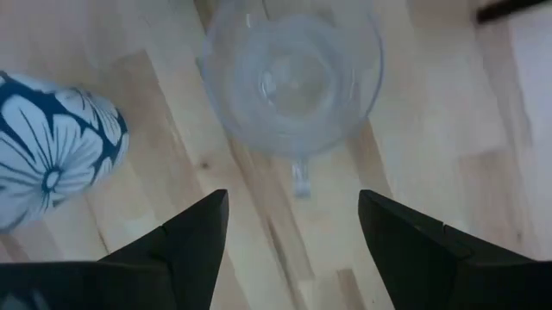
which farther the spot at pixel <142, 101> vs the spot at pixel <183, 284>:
the spot at pixel <142, 101>
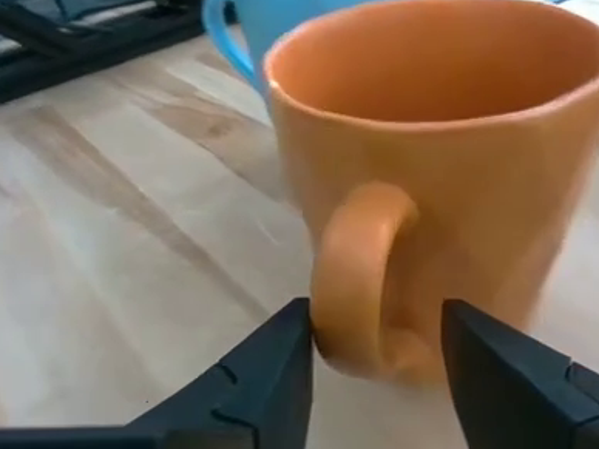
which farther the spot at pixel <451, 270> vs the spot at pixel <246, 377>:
the spot at pixel <451, 270>
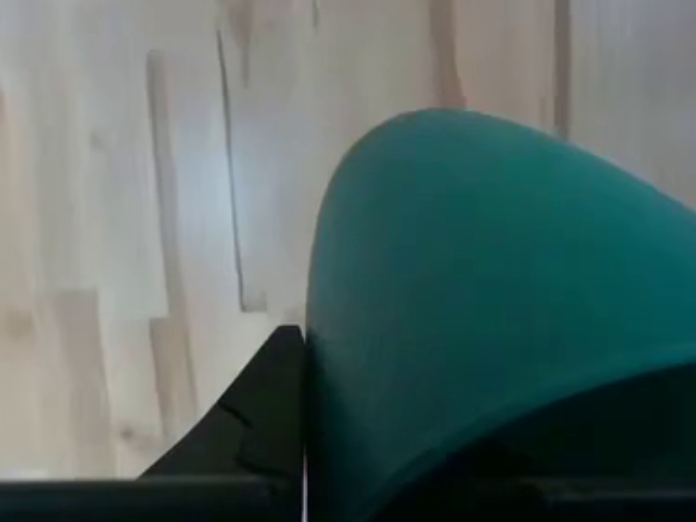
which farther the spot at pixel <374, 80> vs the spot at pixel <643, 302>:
the spot at pixel <374, 80>
